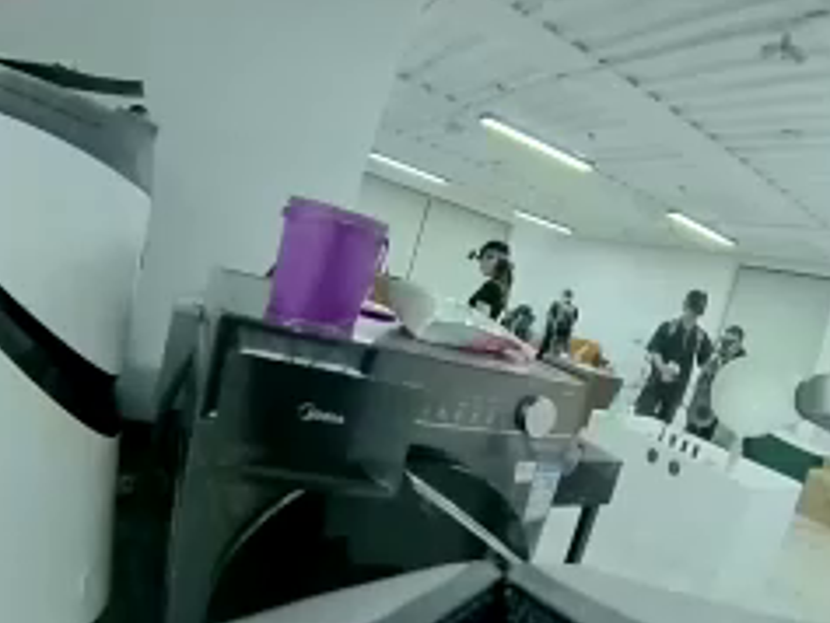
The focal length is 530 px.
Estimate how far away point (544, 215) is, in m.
5.897
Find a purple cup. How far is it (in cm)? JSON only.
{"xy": [330, 257], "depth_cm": 72.3}
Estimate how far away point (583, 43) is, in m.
3.057
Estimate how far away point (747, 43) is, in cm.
244.1
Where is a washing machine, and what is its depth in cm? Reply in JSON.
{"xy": [362, 453], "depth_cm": 52.6}
